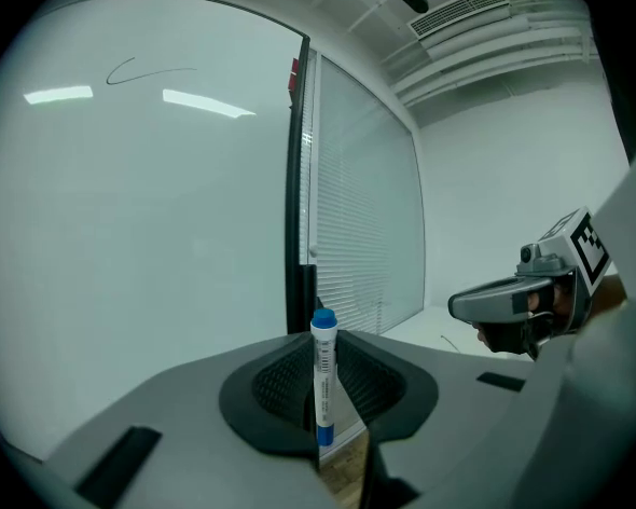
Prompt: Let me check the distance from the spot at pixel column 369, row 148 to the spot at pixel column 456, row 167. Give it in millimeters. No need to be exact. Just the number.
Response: 1019

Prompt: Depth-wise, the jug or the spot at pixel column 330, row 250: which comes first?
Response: not in frame

